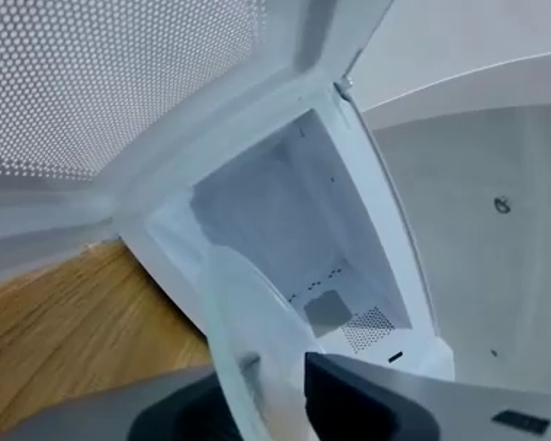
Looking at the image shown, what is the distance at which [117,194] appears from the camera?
0.402ft

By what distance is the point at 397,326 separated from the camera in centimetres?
24.4

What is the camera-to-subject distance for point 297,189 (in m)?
0.420

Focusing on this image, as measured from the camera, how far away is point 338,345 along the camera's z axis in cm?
27.1

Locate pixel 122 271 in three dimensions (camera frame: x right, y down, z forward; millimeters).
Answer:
(-143, 45, 177)

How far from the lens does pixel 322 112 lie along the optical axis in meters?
0.169

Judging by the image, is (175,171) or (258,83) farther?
(175,171)

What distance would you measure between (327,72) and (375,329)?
29.6 centimetres

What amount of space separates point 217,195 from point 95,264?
279mm

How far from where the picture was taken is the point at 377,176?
18.4cm

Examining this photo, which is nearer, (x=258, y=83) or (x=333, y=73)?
(x=258, y=83)

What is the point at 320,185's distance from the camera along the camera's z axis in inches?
14.32

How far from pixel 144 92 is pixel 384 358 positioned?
0.343m

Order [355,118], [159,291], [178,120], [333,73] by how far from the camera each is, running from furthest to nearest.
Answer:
[159,291], [355,118], [333,73], [178,120]

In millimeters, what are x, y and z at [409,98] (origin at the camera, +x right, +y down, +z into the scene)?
(948, -900, 1359)

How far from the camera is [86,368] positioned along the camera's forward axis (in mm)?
92

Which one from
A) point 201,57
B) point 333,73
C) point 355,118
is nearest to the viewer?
point 201,57

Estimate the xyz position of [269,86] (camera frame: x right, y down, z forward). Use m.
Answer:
(-0.003, -0.078, 0.120)

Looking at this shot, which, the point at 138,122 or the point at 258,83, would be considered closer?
the point at 138,122

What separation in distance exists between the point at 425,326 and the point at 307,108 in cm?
28.9

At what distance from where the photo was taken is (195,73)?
0.292 ft

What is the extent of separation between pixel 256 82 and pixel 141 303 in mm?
198

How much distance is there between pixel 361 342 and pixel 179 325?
0.230 meters
